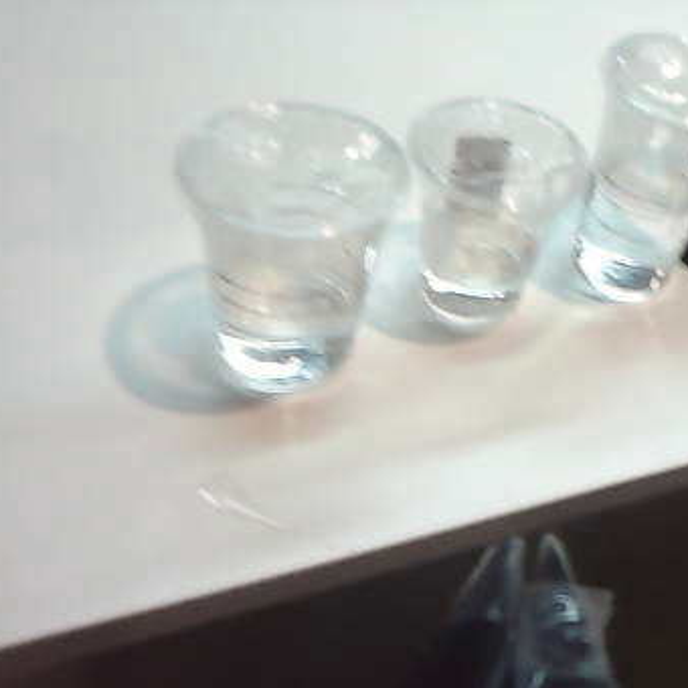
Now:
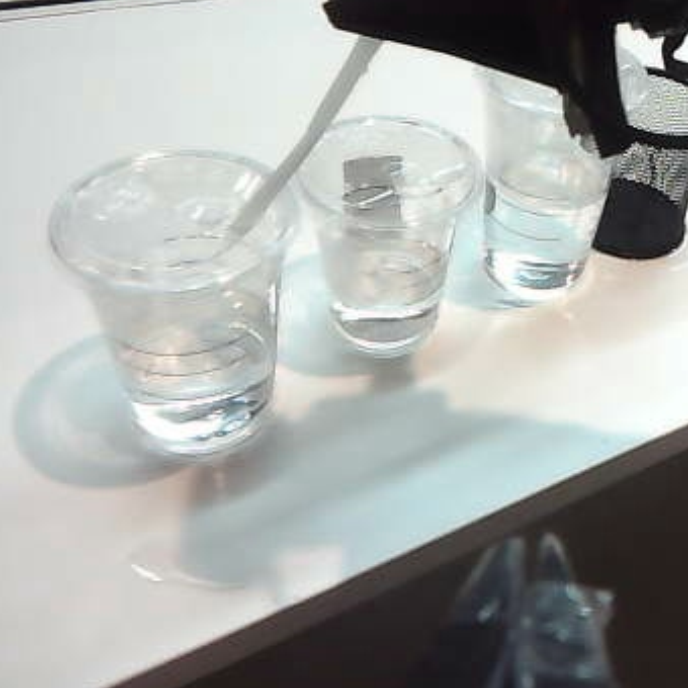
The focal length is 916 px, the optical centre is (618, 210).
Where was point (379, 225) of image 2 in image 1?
[481, 204]
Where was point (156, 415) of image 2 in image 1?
[240, 351]
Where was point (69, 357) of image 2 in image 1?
[167, 281]
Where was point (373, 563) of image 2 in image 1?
[424, 531]
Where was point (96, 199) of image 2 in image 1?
[224, 138]
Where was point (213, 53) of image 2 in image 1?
[336, 12]
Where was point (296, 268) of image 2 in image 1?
[395, 232]
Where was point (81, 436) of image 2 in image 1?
[169, 359]
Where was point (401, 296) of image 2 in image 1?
[489, 275]
